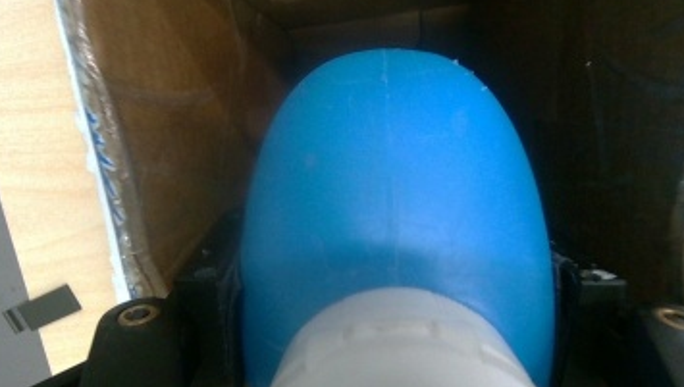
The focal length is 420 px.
Question: Report the depth value at the blue bottle @ column 397, row 214.
Answer: 7.1 centimetres

Question: Report the depth value at the surface at column 544, row 118.
Answer: 12.5 centimetres

Question: Report the depth value at the surface at column 293, row 245.
Answer: 7.5 centimetres

Question: Report the depth value at the surface at column 193, row 77.
Answer: 10.3 centimetres

Question: Report the depth value at the surface at column 540, row 303.
Answer: 7.4 centimetres

Question: Report the depth value at the surface at column 573, row 218.
Answer: 9.0 centimetres

